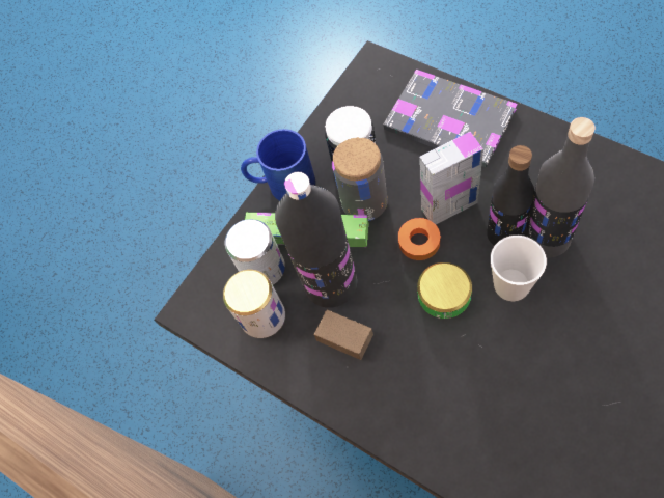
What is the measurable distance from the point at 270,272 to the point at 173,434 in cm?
81.9

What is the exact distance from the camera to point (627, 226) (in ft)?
3.63

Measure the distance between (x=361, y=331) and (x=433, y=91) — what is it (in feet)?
1.58

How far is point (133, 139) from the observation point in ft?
7.11

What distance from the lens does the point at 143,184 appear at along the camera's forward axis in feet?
6.85

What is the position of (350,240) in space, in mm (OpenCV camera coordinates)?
(30, -15, 1133)

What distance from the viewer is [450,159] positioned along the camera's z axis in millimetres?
1017

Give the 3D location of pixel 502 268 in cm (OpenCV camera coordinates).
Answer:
(27.2, 3.1, 108.6)

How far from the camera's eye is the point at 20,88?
7.619 ft

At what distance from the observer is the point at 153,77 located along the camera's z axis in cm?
227.1

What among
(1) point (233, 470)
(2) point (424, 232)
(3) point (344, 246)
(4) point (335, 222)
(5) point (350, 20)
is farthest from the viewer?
(5) point (350, 20)

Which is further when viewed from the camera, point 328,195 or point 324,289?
point 324,289

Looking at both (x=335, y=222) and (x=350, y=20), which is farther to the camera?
(x=350, y=20)

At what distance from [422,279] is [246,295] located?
27.4 cm

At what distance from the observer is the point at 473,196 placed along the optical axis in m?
1.13

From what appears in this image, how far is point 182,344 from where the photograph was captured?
1840mm

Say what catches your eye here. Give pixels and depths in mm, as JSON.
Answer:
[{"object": "box", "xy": [450, 177], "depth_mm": 1043}, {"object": "can", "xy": [254, 249], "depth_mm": 1052}, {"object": "cup", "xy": [517, 266], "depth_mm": 1084}, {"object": "bottle", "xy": [316, 242], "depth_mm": 909}]

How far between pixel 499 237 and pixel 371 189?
0.713ft
